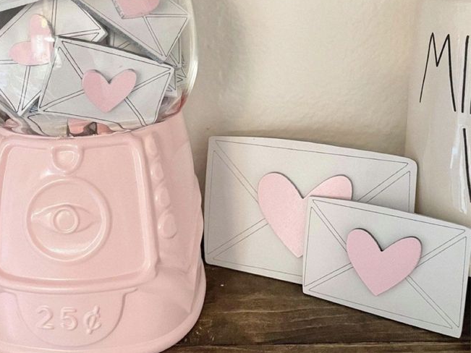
range to point (x=61, y=92) (meters) = 0.45
sensor-to-white ceramic canister at (x=440, y=105) distance (meters) = 0.51
measured depth of the pink paper heart at (x=294, y=205) (meters) = 0.55
